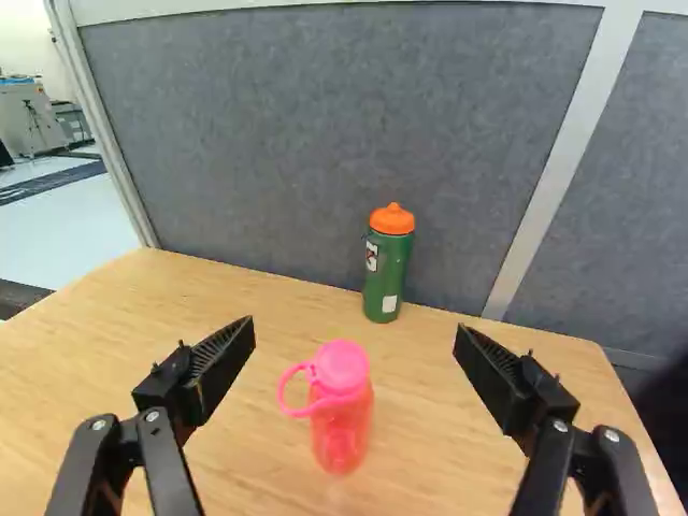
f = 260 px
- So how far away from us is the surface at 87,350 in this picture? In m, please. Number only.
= 0.412
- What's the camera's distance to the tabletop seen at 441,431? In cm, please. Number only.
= 33.7
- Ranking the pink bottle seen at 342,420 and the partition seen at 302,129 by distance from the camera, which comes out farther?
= partition
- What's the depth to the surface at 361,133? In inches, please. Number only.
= 16.3
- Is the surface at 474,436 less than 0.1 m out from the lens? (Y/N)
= N
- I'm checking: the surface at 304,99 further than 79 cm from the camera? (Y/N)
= N
